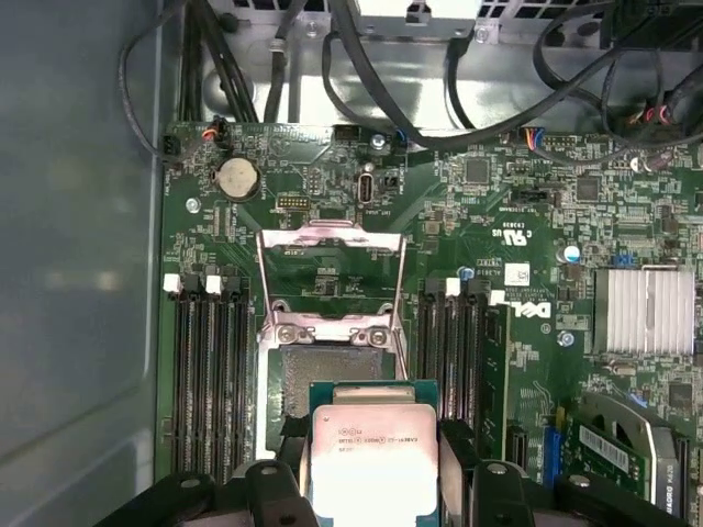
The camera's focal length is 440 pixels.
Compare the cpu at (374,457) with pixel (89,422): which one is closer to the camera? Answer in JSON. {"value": "cpu at (374,457)"}
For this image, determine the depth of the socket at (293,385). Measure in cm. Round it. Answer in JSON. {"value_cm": 22}
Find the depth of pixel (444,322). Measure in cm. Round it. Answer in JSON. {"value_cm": 22}
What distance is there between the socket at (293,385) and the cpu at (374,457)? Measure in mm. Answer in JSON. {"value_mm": 92}
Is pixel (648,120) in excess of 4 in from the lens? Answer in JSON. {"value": true}
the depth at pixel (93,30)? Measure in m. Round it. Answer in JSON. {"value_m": 0.17}
